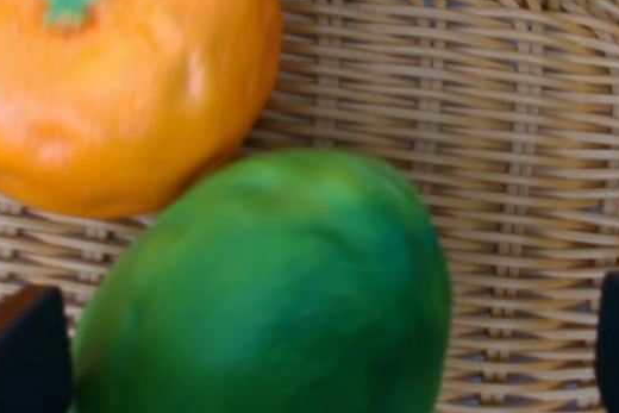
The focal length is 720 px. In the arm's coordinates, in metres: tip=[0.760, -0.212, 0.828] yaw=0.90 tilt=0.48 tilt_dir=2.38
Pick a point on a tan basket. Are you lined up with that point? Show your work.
Tan basket: at (512, 142)
Going straight down, the gripper lands at: (298, 262)
Error right in the picture: about 0.059 m
Error up in the picture: about 0.033 m
Picture right, in the arm's axes = (cos(yaw), sin(yaw)) = (cos(0.90), sin(0.90)) = (0.622, 0.783)
Picture up, in the arm's axes = (-sin(yaw), cos(yaw)) = (-0.783, 0.622)
Move = error right * picture right + error up * picture up = 0.059 * (0.622, 0.783) + 0.033 * (-0.783, 0.622) = (0.011, 0.067) m
Target = tip + move = (0.760, -0.212) + (0.011, 0.067) = (0.771, -0.145) m
Distance to move = sqrt(0.011^2 + 0.067^2) = 0.068 m
Lined up (within 0.02 m)? 0.068 >= 0.02, so no
